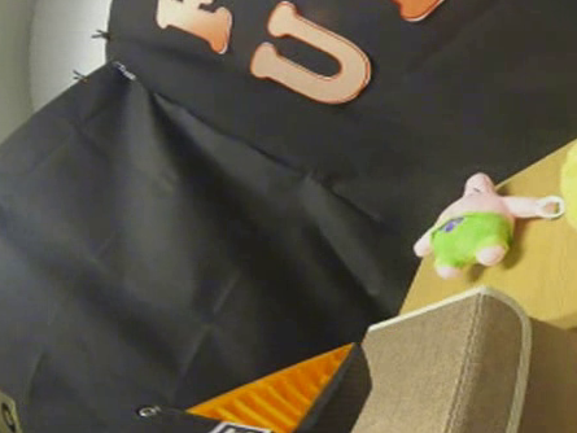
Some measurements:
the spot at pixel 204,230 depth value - 41.0 in
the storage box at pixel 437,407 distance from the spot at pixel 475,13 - 23.4 in
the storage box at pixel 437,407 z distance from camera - 8.9 in
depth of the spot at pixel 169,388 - 38.2 in
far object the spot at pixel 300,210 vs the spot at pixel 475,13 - the spot at pixel 300,210
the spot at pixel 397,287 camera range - 42.6 in
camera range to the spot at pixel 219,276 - 40.7 in
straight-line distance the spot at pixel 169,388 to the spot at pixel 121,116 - 29.6 in
